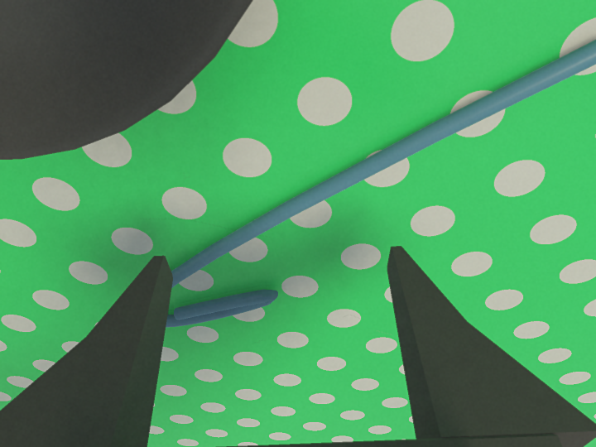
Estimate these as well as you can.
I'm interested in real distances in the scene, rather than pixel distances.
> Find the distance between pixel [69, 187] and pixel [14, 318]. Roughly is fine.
9 centimeters
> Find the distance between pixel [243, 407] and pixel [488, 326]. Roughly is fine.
14 centimeters
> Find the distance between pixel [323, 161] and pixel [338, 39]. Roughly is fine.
4 centimeters
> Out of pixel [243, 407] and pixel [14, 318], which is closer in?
Pixel [14, 318]
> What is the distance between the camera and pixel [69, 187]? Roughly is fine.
14 centimeters
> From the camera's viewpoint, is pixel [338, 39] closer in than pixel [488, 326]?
Yes
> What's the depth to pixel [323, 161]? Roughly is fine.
13 centimeters
